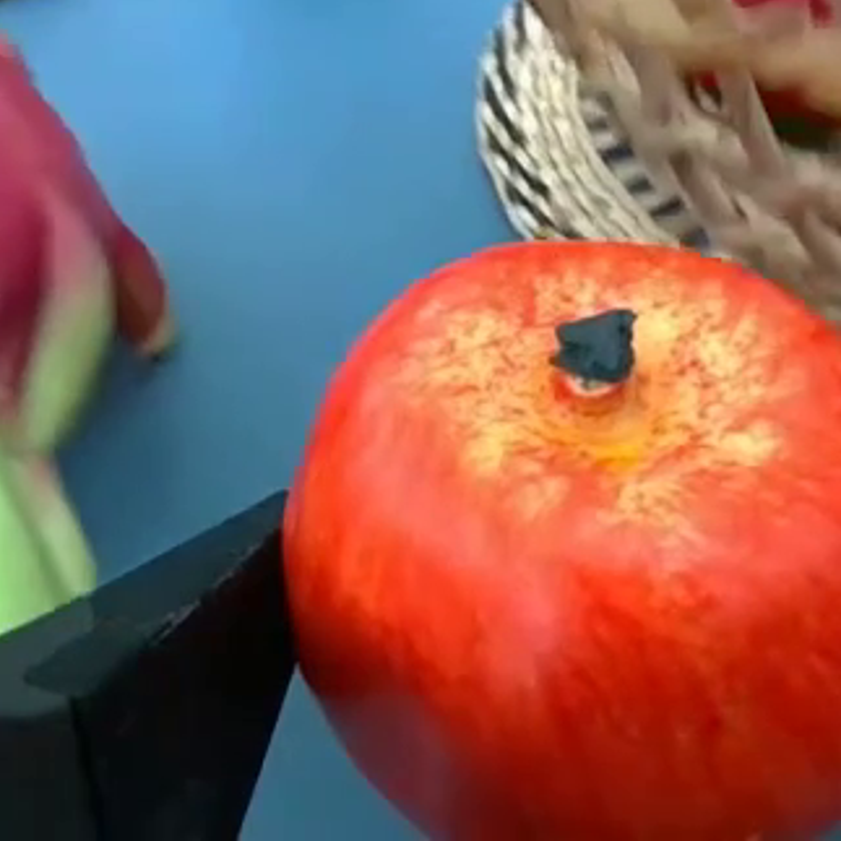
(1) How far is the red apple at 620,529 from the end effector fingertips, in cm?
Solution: about 3.4 centimetres
